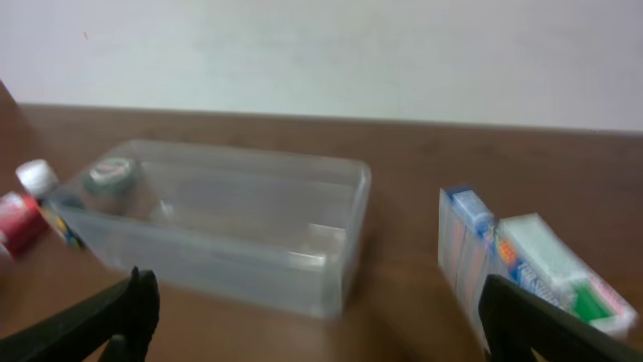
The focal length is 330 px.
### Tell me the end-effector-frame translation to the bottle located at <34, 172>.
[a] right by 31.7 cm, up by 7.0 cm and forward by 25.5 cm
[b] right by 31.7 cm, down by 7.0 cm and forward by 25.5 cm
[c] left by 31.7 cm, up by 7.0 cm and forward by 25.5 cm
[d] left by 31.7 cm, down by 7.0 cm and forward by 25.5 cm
d

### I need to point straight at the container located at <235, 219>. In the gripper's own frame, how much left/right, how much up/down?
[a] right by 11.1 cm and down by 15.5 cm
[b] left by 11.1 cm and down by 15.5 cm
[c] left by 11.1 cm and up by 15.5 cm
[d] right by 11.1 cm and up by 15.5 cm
b

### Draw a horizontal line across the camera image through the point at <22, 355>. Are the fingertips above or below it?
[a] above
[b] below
a

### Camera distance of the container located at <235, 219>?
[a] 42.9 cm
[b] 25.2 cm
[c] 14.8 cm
a

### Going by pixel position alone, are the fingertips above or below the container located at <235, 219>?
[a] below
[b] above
a

